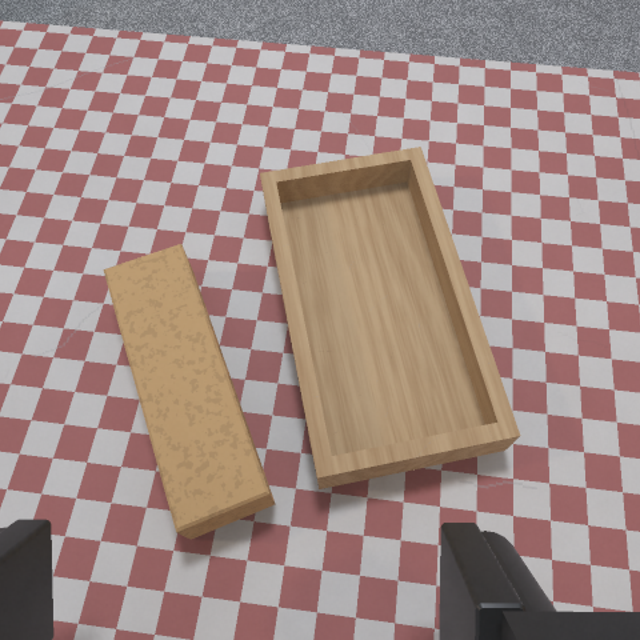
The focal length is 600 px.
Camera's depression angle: 64 degrees
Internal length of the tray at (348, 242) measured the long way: 0.097 metres
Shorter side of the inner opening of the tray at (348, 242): 0.048 metres
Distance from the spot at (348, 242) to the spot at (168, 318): 0.068 metres
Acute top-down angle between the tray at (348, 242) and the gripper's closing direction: 78 degrees
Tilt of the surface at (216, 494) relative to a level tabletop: 0 degrees
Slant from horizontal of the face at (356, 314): 0 degrees
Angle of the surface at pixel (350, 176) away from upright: 1 degree
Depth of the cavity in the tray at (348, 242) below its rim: 0.012 metres
